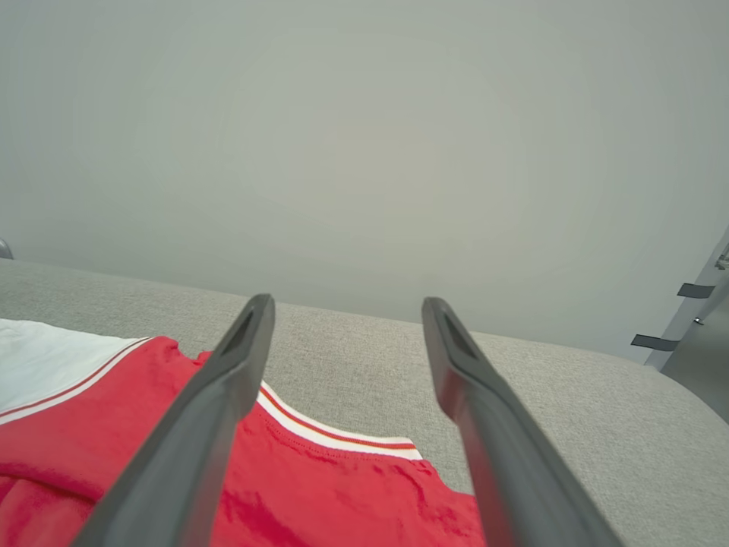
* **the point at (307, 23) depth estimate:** 44 cm
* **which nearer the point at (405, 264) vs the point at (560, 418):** the point at (560, 418)
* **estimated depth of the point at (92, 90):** 50 cm
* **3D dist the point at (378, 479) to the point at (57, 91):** 67 cm
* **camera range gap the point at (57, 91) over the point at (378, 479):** 29 cm
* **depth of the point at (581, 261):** 54 cm
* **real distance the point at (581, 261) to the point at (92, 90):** 74 cm
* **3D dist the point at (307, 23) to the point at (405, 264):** 34 cm
